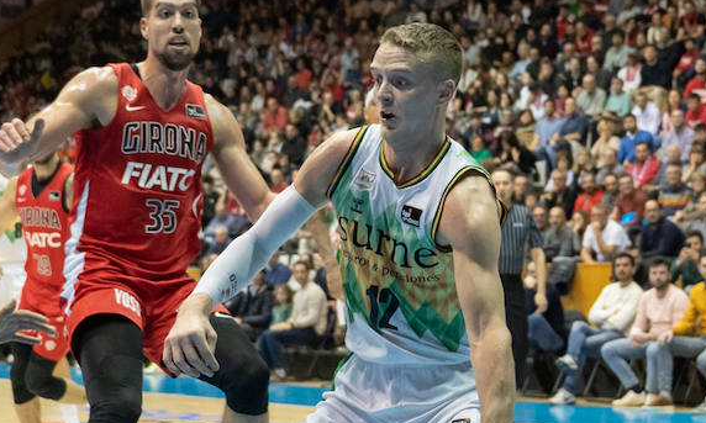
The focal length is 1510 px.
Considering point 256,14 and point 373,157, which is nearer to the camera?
point 373,157

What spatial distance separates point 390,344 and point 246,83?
79.2 ft

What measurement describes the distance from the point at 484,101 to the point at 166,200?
15.7 metres

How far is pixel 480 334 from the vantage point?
3.68 metres

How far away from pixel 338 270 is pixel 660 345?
10.3 metres

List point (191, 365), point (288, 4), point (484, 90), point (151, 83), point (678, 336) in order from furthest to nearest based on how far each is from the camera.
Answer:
point (288, 4) → point (484, 90) → point (678, 336) → point (151, 83) → point (191, 365)

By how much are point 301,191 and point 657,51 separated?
1540cm

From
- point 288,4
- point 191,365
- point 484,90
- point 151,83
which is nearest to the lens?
point 191,365

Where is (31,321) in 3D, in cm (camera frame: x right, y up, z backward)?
(-73, -25, -344)

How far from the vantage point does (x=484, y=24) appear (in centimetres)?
2428

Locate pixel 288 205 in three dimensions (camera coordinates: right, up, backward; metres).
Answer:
(-0.18, 0.02, -4.16)

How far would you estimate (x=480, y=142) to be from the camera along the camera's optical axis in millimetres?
19674

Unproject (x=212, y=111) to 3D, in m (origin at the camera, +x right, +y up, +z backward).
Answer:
(-0.53, 0.37, -5.70)

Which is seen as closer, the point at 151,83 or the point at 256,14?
the point at 151,83

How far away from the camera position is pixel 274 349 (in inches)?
695

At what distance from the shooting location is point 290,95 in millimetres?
26207

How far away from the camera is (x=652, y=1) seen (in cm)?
2101

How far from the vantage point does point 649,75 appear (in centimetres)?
1869

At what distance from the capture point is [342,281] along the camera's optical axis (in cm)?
434

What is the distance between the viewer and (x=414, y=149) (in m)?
3.98

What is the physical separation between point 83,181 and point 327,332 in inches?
487

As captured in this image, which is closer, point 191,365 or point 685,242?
point 191,365

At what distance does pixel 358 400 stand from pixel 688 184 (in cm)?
1267
